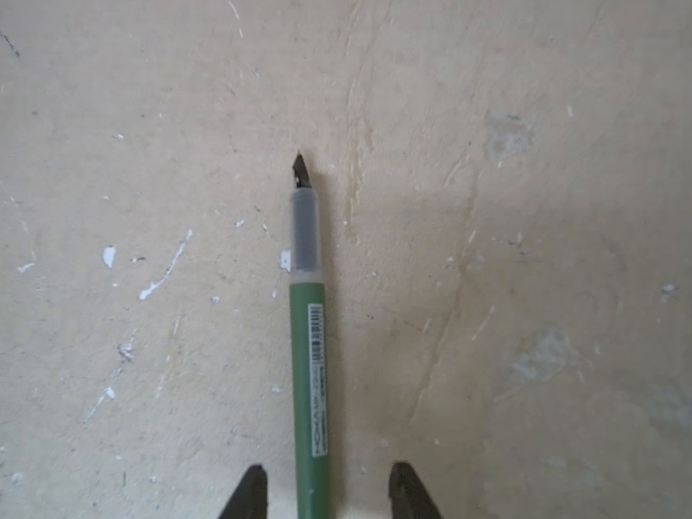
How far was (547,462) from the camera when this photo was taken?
11.9 centimetres

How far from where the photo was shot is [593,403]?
0.398 feet

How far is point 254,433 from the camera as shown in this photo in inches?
5.07

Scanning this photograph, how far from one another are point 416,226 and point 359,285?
0.027 meters

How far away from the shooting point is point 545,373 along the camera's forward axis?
0.124 m

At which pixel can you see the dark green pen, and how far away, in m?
[310,401], 0.120 m

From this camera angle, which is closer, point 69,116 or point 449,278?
point 449,278

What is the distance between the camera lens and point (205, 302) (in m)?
0.139

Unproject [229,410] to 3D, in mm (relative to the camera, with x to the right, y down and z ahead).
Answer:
(-40, 48, 131)

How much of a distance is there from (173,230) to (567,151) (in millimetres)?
142

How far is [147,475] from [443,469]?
0.099 meters

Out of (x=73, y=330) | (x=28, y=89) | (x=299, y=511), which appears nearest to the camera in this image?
(x=299, y=511)

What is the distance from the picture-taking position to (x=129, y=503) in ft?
0.422

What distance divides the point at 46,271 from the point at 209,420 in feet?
0.288

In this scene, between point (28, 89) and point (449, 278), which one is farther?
point (28, 89)

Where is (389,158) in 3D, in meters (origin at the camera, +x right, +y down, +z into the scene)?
(0.015, -0.034, 0.142)

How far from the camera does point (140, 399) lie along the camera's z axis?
0.443 ft

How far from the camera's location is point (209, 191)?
0.148 m
